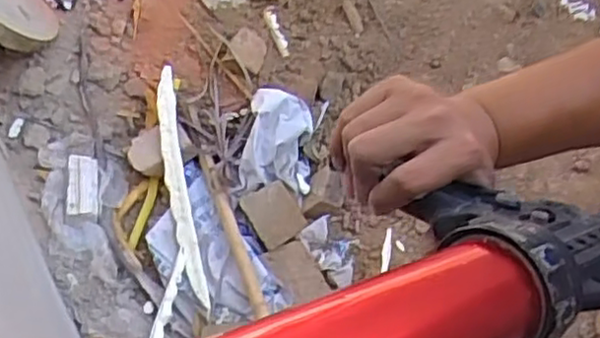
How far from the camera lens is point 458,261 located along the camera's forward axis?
32.4cm

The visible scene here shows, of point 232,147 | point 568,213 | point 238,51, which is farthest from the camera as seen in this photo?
point 238,51

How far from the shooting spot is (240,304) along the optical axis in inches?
60.96

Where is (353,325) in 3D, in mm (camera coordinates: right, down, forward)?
(19, 57, 263)

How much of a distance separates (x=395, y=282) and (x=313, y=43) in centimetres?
160.4

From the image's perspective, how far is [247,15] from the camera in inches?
75.79

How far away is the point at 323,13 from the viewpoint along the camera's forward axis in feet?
6.25

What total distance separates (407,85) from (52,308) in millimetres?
1258

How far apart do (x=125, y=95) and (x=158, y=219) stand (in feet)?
1.20

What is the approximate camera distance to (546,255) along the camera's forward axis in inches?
12.52

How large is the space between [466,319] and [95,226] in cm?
144.8

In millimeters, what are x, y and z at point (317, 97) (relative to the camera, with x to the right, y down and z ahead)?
(46, -185, 1819)

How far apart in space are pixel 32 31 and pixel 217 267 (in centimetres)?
72.3

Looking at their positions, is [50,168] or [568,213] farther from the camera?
[50,168]

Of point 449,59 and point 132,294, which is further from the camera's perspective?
point 449,59

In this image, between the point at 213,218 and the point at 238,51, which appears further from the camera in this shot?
the point at 238,51

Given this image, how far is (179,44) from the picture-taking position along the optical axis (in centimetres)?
185.4

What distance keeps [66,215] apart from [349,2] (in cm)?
92.2

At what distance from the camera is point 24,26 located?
5.407ft

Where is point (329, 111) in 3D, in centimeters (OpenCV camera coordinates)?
(7.4, -14.4, 177.6)

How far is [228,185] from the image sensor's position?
1633 millimetres

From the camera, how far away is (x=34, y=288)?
1495 mm

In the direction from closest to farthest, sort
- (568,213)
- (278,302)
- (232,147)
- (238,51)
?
(568,213) < (278,302) < (232,147) < (238,51)
